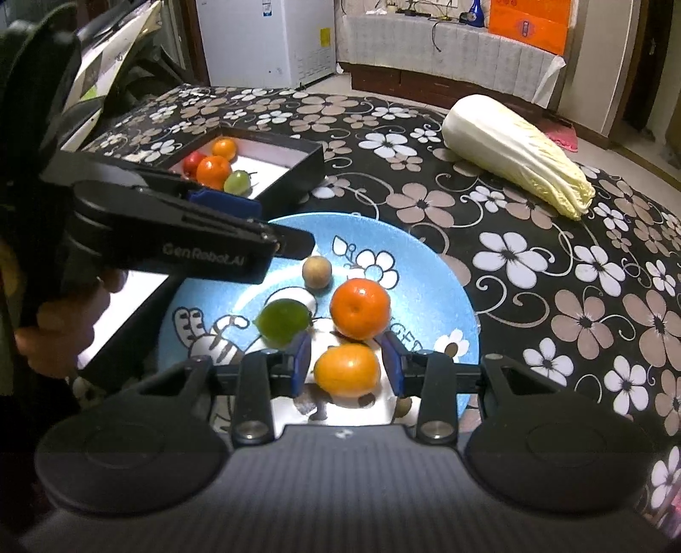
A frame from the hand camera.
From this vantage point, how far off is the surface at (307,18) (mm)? 1523mm
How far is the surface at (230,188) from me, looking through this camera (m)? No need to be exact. 0.31m
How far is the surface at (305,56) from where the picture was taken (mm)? 1701mm
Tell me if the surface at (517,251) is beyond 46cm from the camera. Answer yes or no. No
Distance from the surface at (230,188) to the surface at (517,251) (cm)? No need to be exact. 29cm
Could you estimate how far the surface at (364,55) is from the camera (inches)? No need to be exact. 62in
